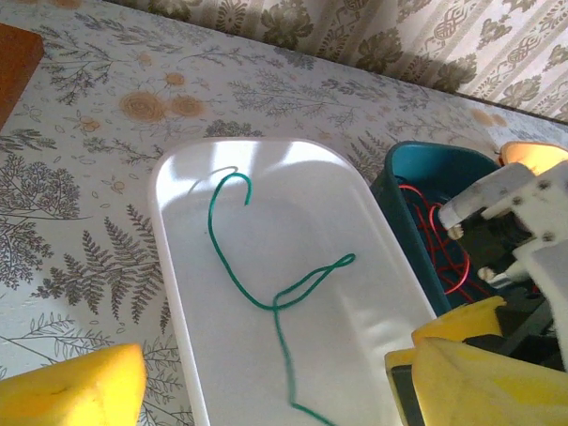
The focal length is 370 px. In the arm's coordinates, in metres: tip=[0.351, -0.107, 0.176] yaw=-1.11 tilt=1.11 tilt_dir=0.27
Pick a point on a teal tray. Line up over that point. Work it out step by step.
Teal tray: pixel (409, 164)
Where the gripper would land: (204, 416)
Gap right in the picture ≈ 0.178 m
Gap up in the picture ≈ 0.225 m
Picture right, in the arm's axes = (cos(yaw), sin(yaw)) = (cos(-1.11), sin(-1.11)) = (0.445, -0.896)
Picture up, in the arm's axes = (-sin(yaw), cos(yaw)) = (0.896, 0.445)
Move = gap right × picture right + gap up × picture up = 0.178 × (0.445, -0.896) + 0.225 × (0.896, 0.445) = (0.281, -0.059) m
New position = tip + move = (0.351, -0.107) + (0.281, -0.059) = (0.632, -0.166) m
Length of the move = √(0.281² + (-0.059)²) = 0.287 m
Lined up to begin with (within 0.02 m)? 0.287 ≥ 0.02, so no
